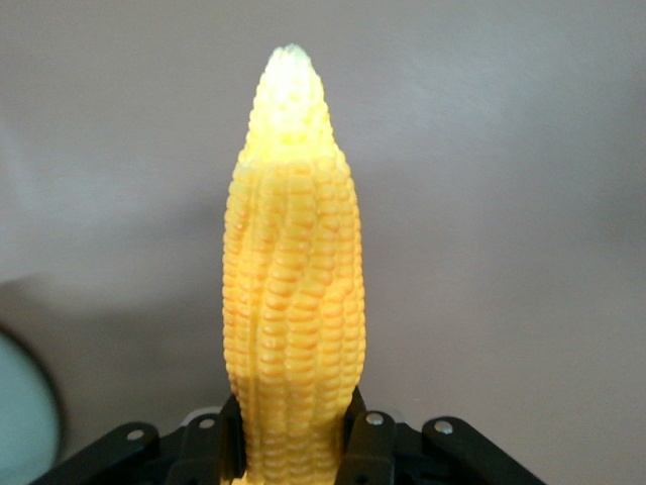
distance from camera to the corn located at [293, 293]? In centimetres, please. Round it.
approximately 11 centimetres
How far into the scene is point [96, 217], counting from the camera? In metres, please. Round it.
approximately 0.37 metres
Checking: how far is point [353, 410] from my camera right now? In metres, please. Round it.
approximately 0.13 metres
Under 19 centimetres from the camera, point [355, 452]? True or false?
true
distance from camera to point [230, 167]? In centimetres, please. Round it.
approximately 34 centimetres
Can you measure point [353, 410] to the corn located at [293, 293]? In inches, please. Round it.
approximately 2 inches
